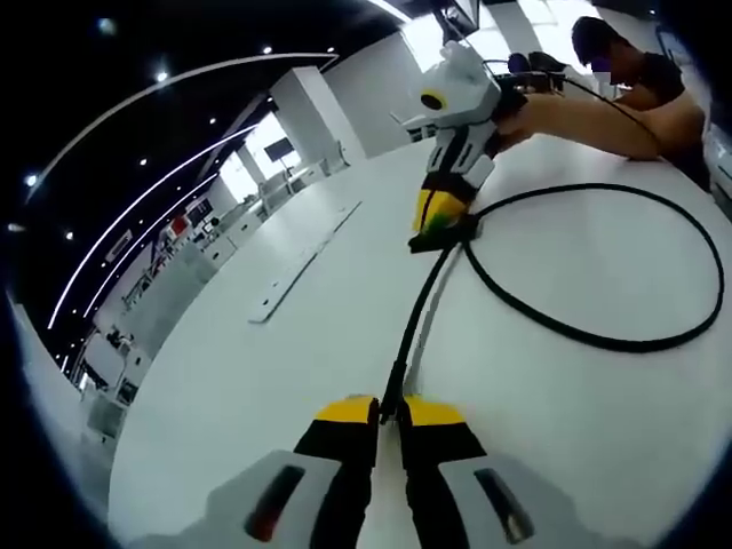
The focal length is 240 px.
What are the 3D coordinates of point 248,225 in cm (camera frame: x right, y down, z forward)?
(-130.6, -52.7, 199.9)

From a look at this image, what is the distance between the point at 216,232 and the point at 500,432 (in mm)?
4715

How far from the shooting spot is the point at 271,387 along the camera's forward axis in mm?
176

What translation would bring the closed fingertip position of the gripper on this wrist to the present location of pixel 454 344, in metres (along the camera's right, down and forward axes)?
(0.044, -0.012, 0.012)

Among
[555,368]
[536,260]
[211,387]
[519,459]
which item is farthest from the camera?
[211,387]

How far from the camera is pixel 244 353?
234mm

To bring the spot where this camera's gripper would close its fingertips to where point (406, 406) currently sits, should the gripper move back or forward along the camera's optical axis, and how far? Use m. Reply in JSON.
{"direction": "back", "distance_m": 0.038}

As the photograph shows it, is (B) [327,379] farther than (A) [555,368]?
Yes

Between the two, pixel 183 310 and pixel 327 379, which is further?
pixel 183 310

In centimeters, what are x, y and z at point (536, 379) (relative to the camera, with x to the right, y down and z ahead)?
(7.6, 4.9, 9.7)

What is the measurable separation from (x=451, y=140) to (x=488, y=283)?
0.502ft

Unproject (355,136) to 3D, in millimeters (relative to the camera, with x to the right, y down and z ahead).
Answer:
(-569, -2711, 3928)

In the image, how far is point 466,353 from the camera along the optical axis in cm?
12.8

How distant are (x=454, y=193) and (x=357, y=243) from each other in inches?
5.58

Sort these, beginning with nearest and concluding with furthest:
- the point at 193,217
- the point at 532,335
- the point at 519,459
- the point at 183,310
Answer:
the point at 519,459, the point at 532,335, the point at 183,310, the point at 193,217

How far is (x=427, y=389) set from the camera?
12.3 cm

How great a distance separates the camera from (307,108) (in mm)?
3137

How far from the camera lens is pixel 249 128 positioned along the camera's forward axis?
4.553 m

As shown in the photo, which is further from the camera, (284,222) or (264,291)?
(284,222)

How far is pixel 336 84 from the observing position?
3.869 meters

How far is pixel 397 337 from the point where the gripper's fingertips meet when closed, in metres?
0.040

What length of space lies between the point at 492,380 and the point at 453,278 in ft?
0.284

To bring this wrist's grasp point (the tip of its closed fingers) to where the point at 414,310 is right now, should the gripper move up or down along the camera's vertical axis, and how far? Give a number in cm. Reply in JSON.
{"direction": "up", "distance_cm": 3.1}

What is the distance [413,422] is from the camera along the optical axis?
0.073 metres

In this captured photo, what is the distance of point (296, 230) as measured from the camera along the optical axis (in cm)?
49.2

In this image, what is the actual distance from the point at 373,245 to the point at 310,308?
10.0cm

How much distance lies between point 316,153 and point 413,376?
458.6 cm
